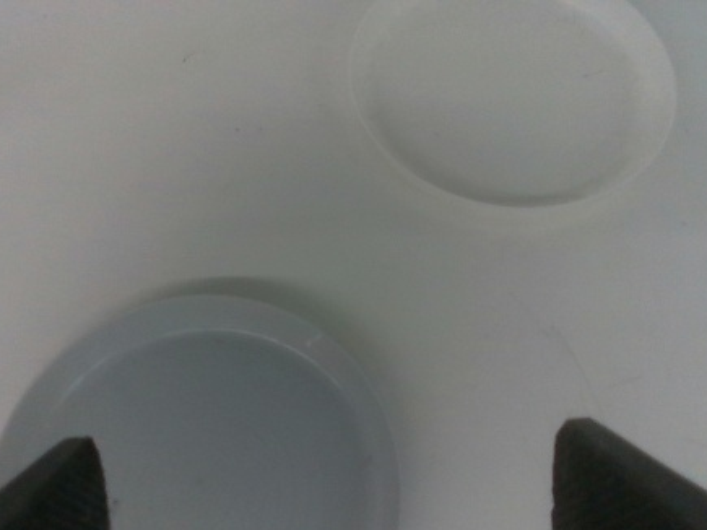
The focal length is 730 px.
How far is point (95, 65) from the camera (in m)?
0.462
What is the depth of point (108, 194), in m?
0.420
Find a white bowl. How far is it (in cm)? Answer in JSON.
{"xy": [517, 98], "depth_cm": 44.5}
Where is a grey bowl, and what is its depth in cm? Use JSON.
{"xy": [205, 439], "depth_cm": 35.4}
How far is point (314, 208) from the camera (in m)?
0.413
